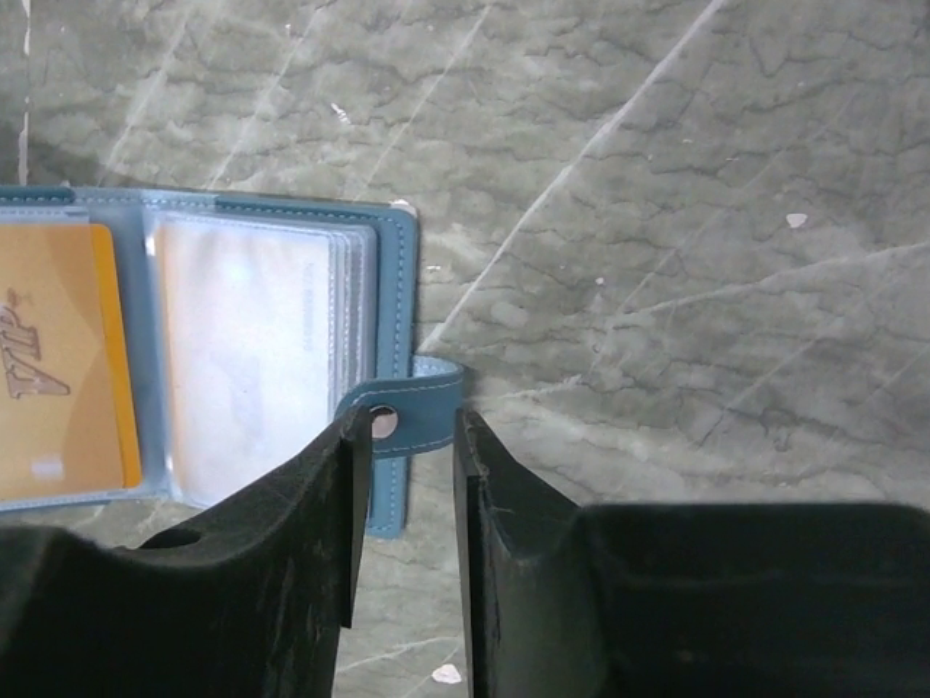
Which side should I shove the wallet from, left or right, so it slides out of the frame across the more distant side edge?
left
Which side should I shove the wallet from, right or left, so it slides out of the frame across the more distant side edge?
left
